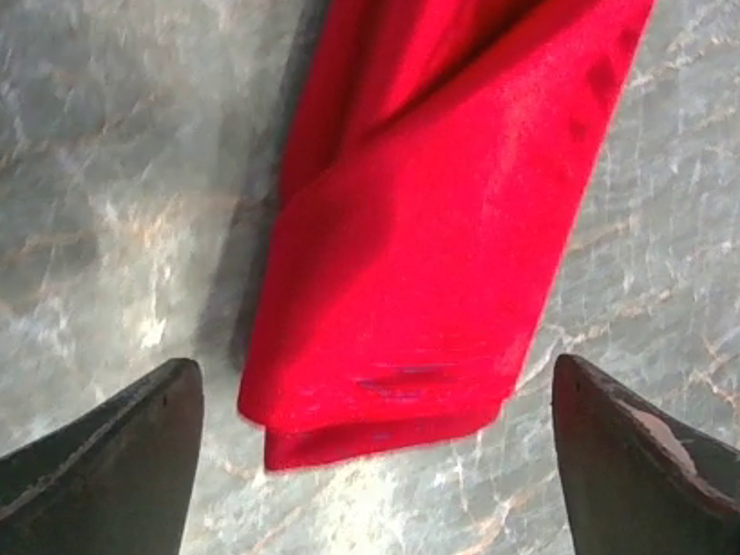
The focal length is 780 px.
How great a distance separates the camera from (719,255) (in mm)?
296

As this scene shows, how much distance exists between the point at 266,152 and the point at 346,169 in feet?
0.066

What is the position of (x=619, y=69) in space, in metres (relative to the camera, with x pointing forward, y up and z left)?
(0.197, 0.053, -0.064)

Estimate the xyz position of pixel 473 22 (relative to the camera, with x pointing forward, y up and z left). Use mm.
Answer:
(171, 56, -23)

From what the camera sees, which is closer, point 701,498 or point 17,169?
point 701,498

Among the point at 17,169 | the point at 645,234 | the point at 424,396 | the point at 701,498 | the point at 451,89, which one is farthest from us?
the point at 645,234

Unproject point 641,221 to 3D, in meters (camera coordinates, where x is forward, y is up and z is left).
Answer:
(0.262, 0.019, -0.092)

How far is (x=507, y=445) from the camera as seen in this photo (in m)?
0.274

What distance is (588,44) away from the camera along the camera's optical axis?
0.607ft

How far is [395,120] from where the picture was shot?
170 mm

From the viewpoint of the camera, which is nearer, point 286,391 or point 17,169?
point 17,169

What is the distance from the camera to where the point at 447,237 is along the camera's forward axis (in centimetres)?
18.5

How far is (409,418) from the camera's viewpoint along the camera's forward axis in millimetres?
208

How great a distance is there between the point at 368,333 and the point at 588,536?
0.251 feet

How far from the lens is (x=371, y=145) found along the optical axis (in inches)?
6.65

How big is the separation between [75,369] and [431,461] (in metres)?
0.124

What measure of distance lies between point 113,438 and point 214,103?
0.085m

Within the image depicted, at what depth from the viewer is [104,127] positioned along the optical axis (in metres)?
0.156

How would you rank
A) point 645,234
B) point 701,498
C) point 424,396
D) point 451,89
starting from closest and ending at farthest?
point 701,498, point 451,89, point 424,396, point 645,234

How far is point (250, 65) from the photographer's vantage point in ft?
0.546

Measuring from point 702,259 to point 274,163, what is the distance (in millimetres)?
187

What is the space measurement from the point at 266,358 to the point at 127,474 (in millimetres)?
74
